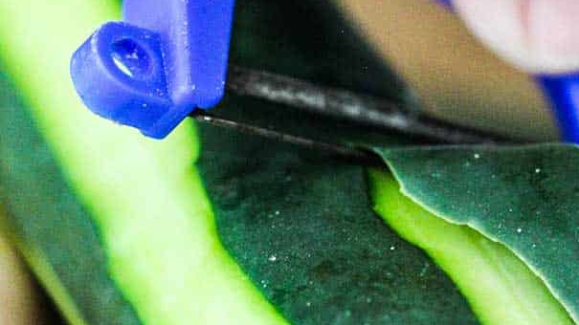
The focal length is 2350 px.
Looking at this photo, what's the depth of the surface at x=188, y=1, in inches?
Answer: I'd say 12.1 in.
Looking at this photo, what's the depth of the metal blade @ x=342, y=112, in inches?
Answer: I'd say 13.2 in.
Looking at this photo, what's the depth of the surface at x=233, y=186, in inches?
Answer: I'd say 12.4 in.
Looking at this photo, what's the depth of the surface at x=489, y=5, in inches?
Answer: I'd say 14.9 in.
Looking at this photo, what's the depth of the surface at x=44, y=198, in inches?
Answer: I'd say 13.3 in.
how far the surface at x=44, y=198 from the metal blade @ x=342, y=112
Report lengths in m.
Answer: Around 0.045 m, point to point.
